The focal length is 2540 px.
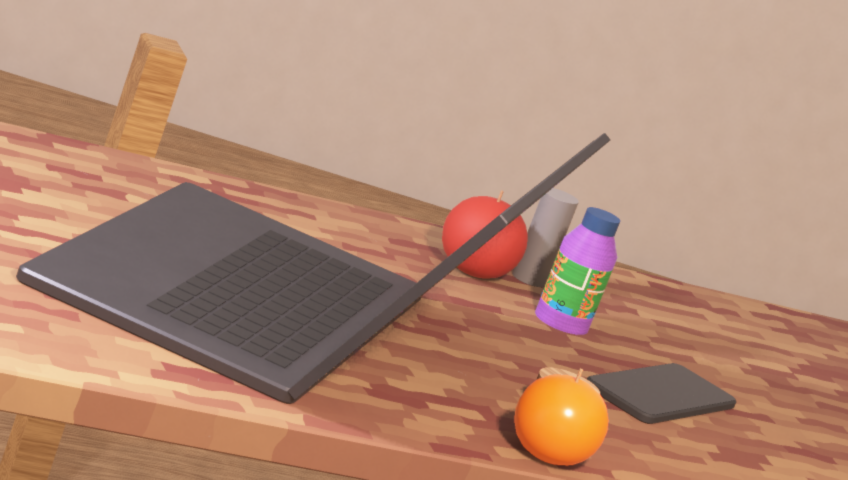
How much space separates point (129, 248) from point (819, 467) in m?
0.578

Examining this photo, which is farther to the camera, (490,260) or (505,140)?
(505,140)

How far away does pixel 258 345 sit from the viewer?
1.818 m

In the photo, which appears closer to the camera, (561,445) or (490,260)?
(561,445)

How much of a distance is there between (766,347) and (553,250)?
22.7 centimetres

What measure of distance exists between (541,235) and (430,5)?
3.048 metres

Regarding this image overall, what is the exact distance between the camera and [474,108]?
5.285 m

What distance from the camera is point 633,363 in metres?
2.107

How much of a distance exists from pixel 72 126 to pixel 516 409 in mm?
3275

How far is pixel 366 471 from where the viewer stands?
69.48 inches

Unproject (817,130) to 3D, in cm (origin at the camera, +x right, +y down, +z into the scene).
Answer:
(83.2, -23.2, 536.1)

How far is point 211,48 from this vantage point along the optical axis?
17.050 feet

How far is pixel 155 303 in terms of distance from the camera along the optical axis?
1.823 m

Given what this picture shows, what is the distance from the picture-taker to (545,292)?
2129 millimetres

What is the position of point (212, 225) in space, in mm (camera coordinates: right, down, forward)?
(-169, -12, 2026)

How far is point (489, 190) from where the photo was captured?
534.9 cm

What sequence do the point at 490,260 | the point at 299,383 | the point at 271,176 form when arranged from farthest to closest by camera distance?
1. the point at 271,176
2. the point at 490,260
3. the point at 299,383

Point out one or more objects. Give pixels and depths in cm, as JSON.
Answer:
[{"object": "cylinder", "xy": [545, 237], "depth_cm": 219.2}, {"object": "laptop", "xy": [243, 285], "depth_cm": 192.0}]
